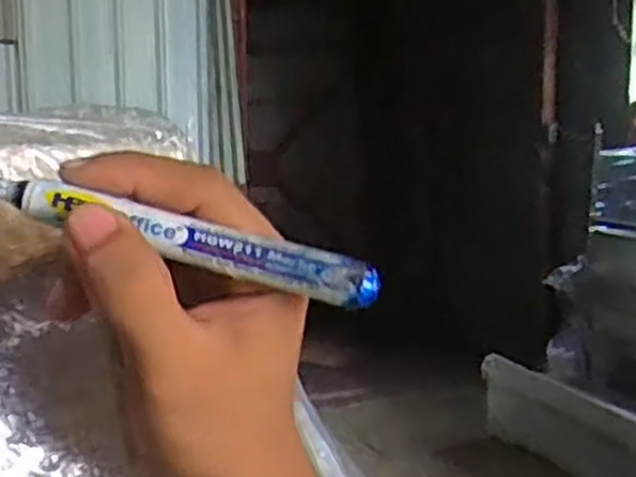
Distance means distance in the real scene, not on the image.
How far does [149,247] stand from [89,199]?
26 mm

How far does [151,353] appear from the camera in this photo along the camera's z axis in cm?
25.2

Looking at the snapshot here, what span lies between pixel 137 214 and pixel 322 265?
61 mm

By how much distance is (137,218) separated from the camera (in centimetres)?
26.3

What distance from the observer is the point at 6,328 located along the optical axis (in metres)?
0.31

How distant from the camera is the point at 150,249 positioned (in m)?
0.26

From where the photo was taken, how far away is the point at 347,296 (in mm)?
265

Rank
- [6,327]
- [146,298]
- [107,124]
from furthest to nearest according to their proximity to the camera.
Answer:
1. [107,124]
2. [6,327]
3. [146,298]

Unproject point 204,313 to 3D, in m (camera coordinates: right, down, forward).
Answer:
(-0.038, 0.025, 0.277)

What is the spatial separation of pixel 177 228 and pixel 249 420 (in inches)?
2.65

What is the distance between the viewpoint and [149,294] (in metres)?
0.25

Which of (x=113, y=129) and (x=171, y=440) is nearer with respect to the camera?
(x=171, y=440)

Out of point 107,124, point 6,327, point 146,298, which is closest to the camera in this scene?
point 146,298

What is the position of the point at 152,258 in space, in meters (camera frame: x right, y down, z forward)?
(-0.051, 0.006, 0.254)

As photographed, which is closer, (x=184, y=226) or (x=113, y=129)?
(x=184, y=226)

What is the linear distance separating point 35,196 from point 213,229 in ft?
0.18

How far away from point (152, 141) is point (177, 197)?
0.318 feet

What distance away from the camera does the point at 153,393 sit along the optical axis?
0.840 feet

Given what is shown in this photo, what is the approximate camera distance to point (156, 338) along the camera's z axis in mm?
251

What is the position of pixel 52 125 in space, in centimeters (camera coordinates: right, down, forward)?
(-10.6, -4.5, 33.3)

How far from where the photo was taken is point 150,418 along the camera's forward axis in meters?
0.26

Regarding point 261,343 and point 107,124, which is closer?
point 261,343

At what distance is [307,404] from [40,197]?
193.3 centimetres
